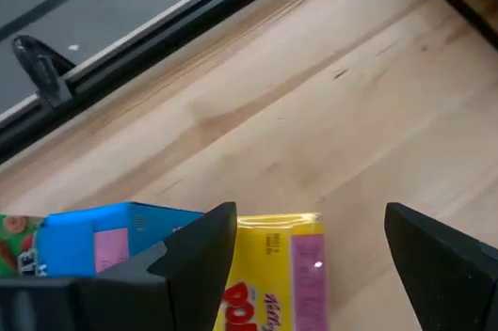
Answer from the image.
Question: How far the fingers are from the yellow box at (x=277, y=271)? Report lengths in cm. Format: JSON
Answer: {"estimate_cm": 2.5}

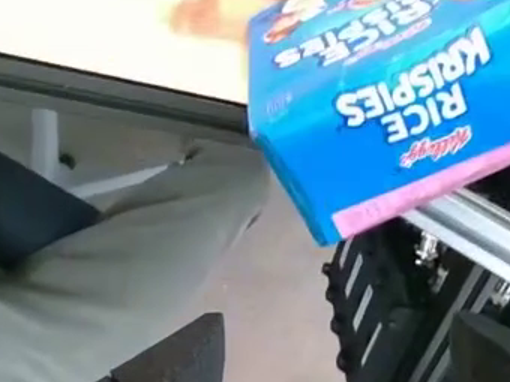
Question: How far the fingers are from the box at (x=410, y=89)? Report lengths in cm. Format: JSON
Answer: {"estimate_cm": 5.5}

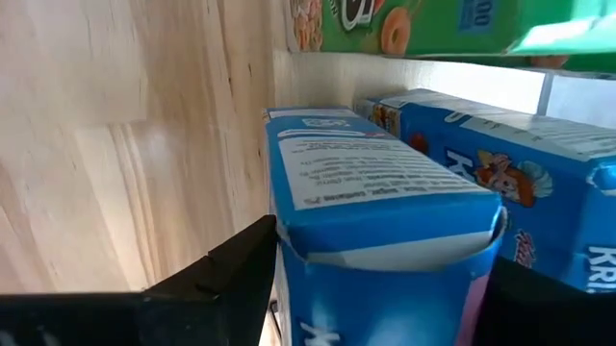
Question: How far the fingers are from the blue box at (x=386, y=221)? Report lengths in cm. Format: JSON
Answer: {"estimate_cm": 5.0}

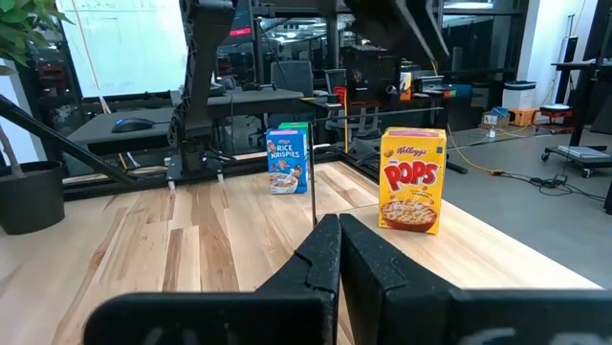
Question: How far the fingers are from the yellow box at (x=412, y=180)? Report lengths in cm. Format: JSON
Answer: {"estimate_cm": 29.7}

